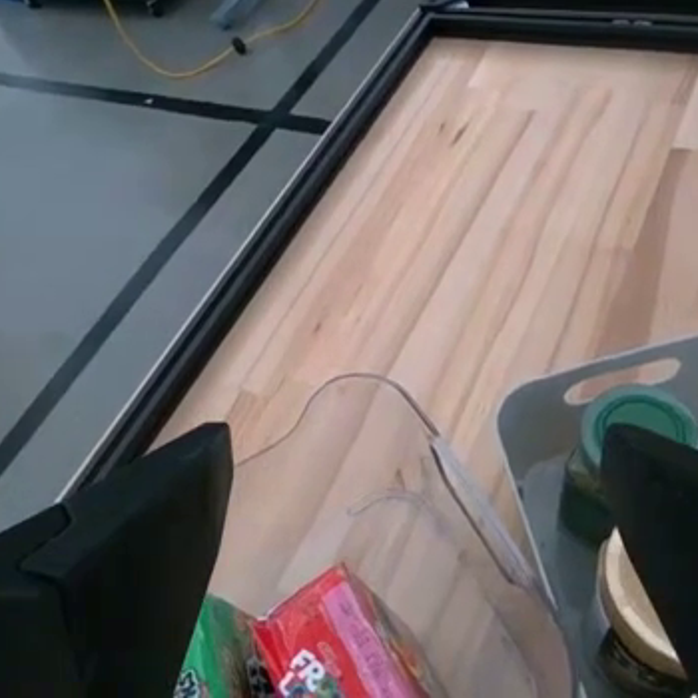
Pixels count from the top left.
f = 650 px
| Euclidean distance to the tan lid seen at x=629, y=611 from fingertips (cm) | 14.9 |
| the red carton seen at x=338, y=645 lateral displacement from the fingertips (cm; use signs: + is right) | -1.9 |
| fingers-to-red carton seen at x=338, y=645 vertical offset, gripper frame (cm; count down as positive) | 11.5 |
